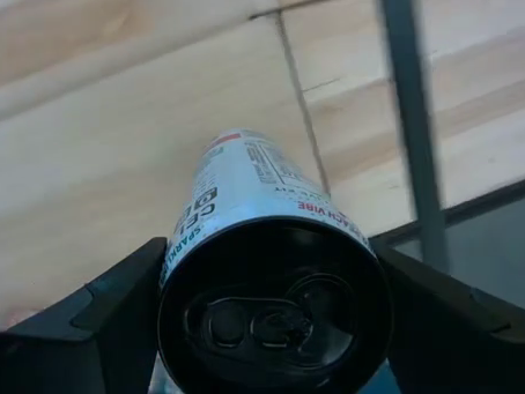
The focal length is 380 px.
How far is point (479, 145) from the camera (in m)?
0.328
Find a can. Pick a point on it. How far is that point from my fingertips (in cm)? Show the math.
Where the fingertips would meet: at (266, 256), depth ≈ 11.0 cm
Can: at (276, 319), depth ≈ 7.8 cm
Forward = object depth - fingertip depth = 7.8 - 11.0 = -3.2 cm
Right of the fingertips ≈ -0.1 cm
Down from the fingertips ≈ 0.8 cm
Distance = √(forward² + right² + down²) = √((-3.2)² + (-0.1)² + 0.8²) = 3.3 cm
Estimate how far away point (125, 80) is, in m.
0.226
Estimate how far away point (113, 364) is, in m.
0.065
